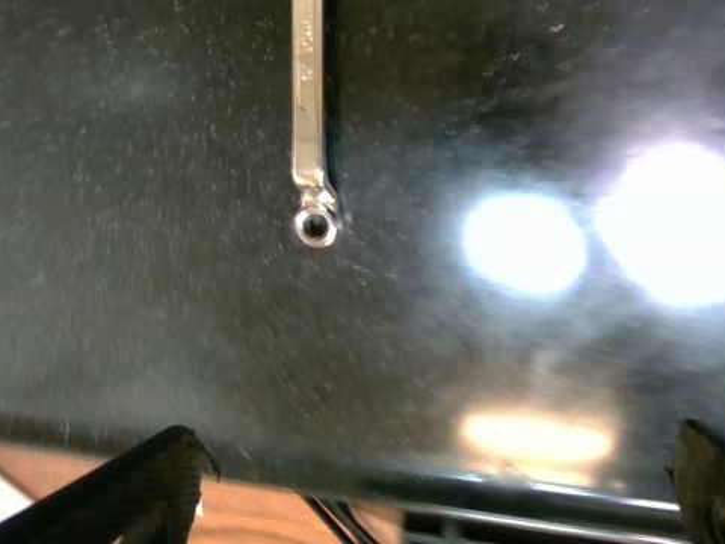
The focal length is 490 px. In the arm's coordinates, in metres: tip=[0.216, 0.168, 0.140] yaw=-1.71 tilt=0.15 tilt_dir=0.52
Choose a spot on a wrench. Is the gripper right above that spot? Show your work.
Wrench: at (308, 105)
Going straight down, the gripper lands at: (471, 252)
Offset right in the image ≈ -0.070 m
Offset up in the image ≈ 0.065 m
Image right, in the arm's axes = (cos(yaw), sin(yaw)) = (cos(-1.71), sin(-1.71)) = (-0.139, -0.990)
Image up, in the arm's axes = (-sin(yaw), cos(yaw)) = (0.990, -0.139)
Move = offset right × image right + offset up × image up = -0.070 × (-0.139, -0.990) + 0.065 × (0.990, -0.139) = (0.074, 0.060) m
Goal = tip + move = (0.216, 0.168) + (0.074, 0.060) = (0.290, 0.228) m
Distance to move = √(0.074² + 0.060²) = 0.095 m
Lined up (within 0.02 m)? 0.095 ≥ 0.02, so no
